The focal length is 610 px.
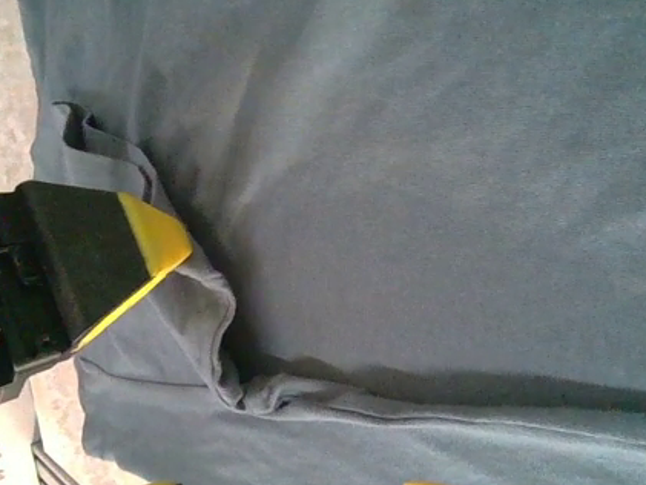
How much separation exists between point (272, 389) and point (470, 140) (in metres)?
0.15

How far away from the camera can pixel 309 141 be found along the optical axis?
235 mm

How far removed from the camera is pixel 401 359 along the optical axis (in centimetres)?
22.1

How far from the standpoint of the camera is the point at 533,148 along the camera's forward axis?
0.17 meters

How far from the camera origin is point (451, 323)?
0.20 metres

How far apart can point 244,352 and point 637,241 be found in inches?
7.55

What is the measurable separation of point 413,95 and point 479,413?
10.5cm

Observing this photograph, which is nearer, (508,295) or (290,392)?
(508,295)

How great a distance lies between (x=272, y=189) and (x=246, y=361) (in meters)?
0.09

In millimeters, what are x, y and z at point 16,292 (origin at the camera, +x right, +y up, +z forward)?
(-106, -17, 202)

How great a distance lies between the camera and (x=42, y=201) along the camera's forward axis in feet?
0.69

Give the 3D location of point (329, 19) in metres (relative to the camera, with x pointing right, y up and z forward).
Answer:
(0.002, 0.078, 0.217)

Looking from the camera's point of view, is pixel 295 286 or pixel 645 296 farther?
pixel 295 286

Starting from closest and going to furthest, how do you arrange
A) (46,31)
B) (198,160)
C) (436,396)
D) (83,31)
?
(436,396) → (198,160) → (83,31) → (46,31)

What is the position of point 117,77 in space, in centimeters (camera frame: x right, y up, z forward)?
(-11.6, 9.3, 34.1)

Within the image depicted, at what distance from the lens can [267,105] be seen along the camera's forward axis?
0.817 ft

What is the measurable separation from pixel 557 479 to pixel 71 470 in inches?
20.90

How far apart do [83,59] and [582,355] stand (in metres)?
0.33

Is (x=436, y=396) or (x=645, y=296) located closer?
(x=645, y=296)

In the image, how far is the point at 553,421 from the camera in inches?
7.08

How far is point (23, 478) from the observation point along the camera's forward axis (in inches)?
26.27

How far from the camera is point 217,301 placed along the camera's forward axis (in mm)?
288

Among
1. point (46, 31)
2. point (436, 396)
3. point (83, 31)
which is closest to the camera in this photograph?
point (436, 396)
